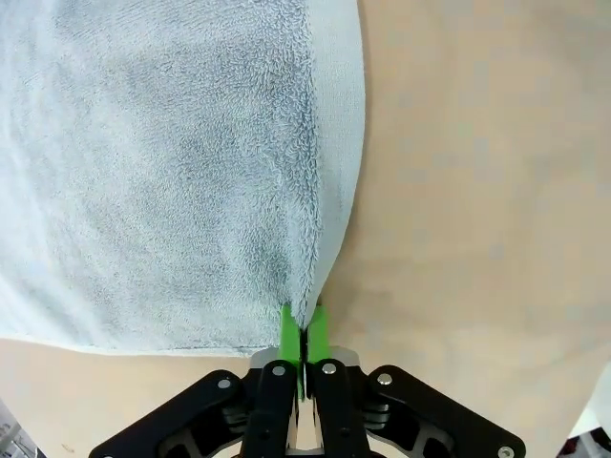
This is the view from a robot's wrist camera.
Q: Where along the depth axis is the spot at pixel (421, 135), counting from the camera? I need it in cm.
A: That's 12.1 cm.
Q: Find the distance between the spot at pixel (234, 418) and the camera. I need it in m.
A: 0.095 m.
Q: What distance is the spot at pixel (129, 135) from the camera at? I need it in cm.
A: Somewhere near 13.0 cm.
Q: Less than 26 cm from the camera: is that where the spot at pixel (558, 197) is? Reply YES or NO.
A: YES.
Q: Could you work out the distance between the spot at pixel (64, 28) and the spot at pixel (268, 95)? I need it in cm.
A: roughly 11.2 cm
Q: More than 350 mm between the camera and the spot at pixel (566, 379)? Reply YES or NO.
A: NO.
